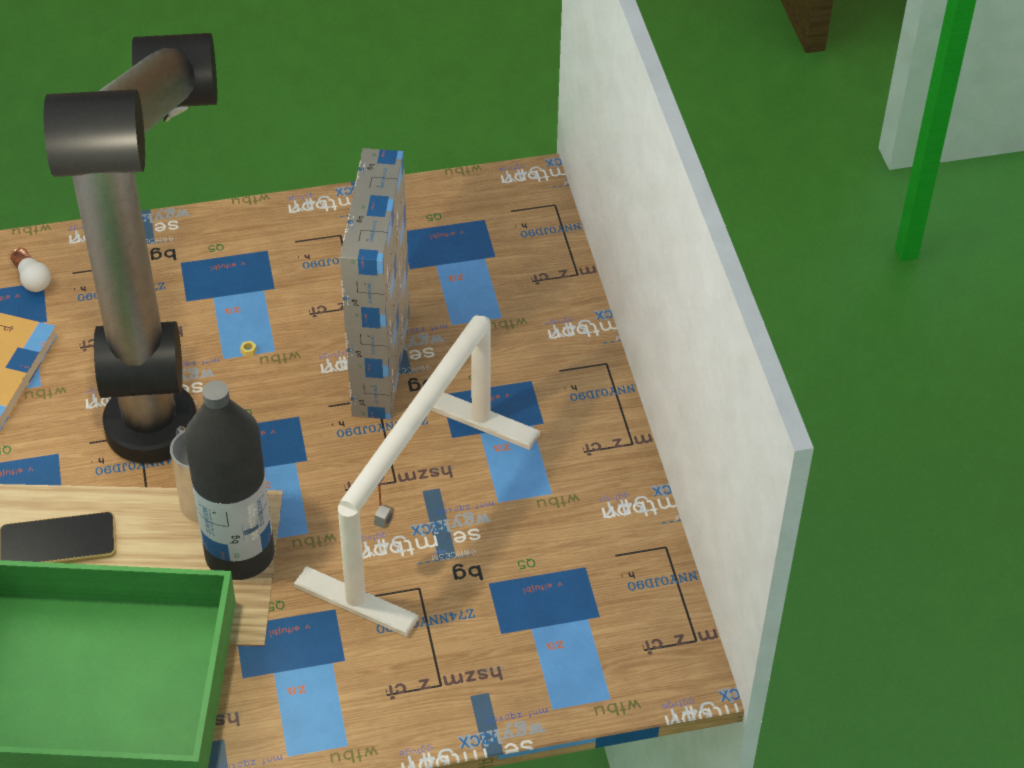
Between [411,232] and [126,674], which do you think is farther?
[411,232]

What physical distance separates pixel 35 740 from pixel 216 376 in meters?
0.59

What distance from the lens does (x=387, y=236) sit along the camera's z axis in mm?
2544

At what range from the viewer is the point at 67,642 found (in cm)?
249.6

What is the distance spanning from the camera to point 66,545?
2.59 meters

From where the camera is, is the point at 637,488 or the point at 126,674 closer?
the point at 126,674

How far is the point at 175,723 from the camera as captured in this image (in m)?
2.42

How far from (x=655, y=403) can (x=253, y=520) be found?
0.55 meters

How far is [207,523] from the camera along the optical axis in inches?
98.02

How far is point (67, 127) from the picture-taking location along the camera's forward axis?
7.475ft

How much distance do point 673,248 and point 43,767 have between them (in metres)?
0.95

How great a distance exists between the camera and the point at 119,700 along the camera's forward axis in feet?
8.02

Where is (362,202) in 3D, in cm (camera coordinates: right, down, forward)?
(-18.7, -22.8, 257.9)

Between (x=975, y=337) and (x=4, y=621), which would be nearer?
(x=4, y=621)

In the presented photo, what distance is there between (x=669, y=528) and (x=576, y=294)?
42.5 centimetres

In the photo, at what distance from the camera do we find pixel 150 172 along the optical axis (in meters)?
4.43

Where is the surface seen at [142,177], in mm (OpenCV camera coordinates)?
(-793, -443, 4415)

